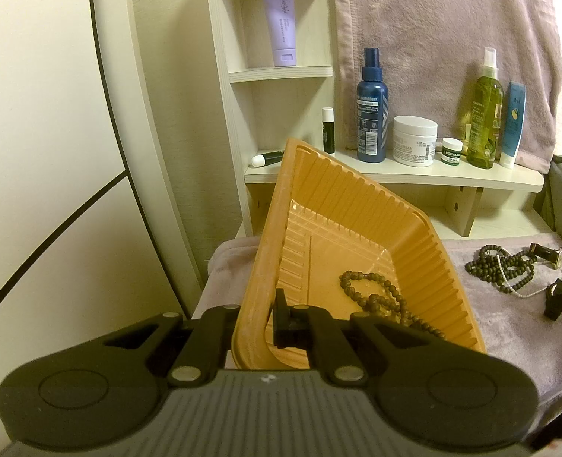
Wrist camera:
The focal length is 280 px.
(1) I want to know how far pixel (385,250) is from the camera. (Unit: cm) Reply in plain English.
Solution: The distance from the camera to pixel (385,250) is 34.2 cm.
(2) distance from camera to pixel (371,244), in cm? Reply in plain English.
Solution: Measured from the camera, pixel (371,244) is 33.5 cm away.
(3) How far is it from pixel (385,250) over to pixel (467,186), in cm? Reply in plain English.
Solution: From pixel (385,250) to pixel (467,186) it is 17.1 cm.
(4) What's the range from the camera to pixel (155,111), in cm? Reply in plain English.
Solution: Seen from the camera, pixel (155,111) lies at a depth of 40.0 cm.
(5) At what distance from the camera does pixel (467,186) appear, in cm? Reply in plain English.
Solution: Pixel (467,186) has a depth from the camera of 34.5 cm.
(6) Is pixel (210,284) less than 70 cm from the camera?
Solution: Yes.
